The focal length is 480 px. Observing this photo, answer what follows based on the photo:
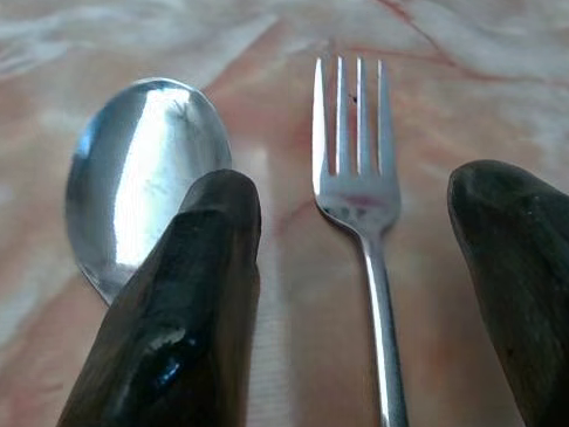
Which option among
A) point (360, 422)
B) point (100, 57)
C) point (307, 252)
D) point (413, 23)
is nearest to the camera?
point (360, 422)

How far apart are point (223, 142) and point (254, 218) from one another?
0.05 metres

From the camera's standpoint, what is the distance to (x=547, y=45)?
183 mm

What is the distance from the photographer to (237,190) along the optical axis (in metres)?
0.09

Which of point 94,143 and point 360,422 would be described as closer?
point 360,422

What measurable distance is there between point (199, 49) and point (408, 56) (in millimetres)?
77

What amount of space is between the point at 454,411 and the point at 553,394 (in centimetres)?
3.8

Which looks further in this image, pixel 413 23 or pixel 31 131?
pixel 413 23

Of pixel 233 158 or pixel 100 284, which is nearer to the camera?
pixel 100 284

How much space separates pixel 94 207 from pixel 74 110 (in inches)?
1.83

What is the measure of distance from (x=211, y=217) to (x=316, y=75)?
105mm

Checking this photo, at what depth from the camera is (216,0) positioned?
0.628 ft

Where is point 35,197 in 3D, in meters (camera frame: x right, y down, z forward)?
(-0.067, -0.004, 0.128)

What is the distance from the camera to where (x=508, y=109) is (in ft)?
0.52

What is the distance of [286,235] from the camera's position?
12.3 cm

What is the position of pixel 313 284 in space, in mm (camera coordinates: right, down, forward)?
(7, 17, 116)

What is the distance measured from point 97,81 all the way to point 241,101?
0.05 metres

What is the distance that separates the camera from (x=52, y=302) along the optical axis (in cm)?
11.1

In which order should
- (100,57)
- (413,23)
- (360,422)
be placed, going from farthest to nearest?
1. (413,23)
2. (100,57)
3. (360,422)

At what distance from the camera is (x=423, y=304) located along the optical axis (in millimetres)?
113

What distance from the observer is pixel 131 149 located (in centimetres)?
12.3

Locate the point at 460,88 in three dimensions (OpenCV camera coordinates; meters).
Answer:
(0.062, -0.044, 0.163)

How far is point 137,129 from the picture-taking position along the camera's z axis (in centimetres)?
12.6
